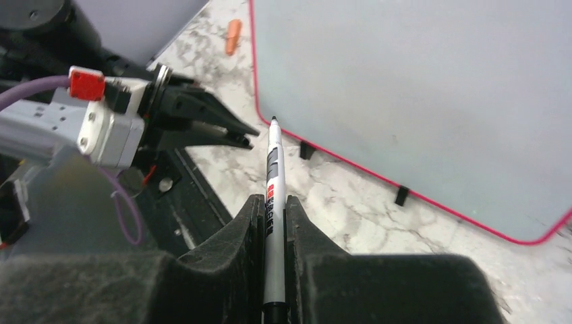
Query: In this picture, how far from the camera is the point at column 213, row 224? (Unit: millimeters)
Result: 515 mm.
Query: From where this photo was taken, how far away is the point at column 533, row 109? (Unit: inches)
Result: 10.0 in.
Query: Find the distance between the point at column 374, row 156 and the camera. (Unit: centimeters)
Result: 39.3 cm.
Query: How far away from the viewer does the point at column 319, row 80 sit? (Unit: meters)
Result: 0.384 m.
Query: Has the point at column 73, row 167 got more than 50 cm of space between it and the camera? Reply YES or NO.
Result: YES.
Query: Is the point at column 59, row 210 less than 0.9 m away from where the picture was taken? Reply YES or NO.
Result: YES.
